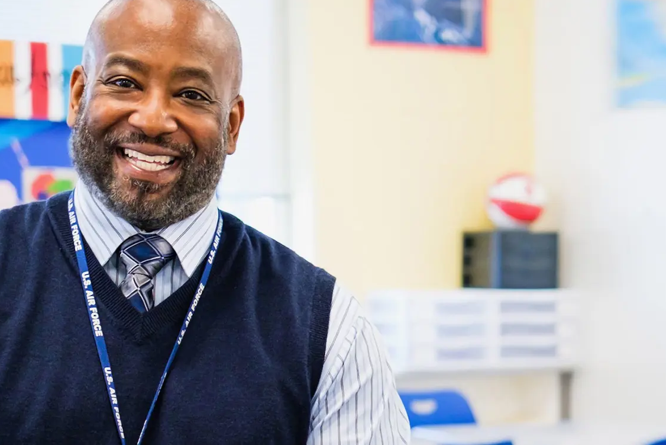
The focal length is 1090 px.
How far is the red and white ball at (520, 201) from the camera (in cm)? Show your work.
Edge pixels: (487, 201), (547, 201)
True span ~ 23.4 cm
Apparent span = 547 - 487 = 60 px
Distance = focal length * true span / apparent span = 1090 * 23.4 / 60 = 425.1 cm
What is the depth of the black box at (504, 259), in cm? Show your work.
Edge pixels: (462, 259), (558, 259)
True span ~ 37.9 cm
Apparent span = 558 - 462 = 96 px
Distance = focal length * true span / apparent span = 1090 * 37.9 / 96 = 430.3 cm
